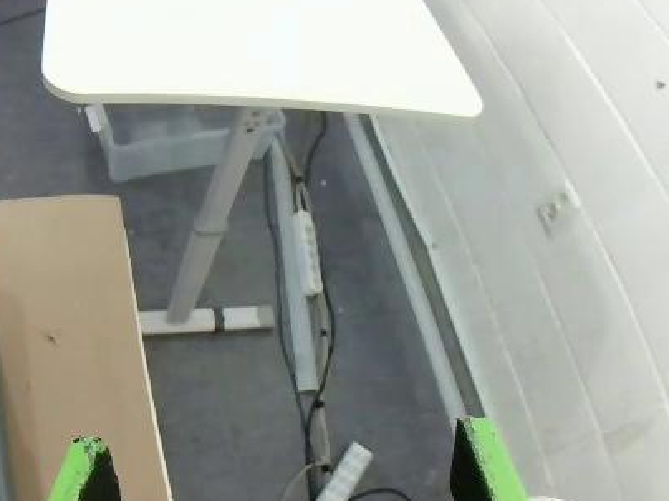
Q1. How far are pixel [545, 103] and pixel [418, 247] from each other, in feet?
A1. 2 feet

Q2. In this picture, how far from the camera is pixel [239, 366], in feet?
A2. 5 feet

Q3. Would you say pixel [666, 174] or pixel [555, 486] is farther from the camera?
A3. pixel [555, 486]

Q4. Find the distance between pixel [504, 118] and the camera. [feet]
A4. 5 feet

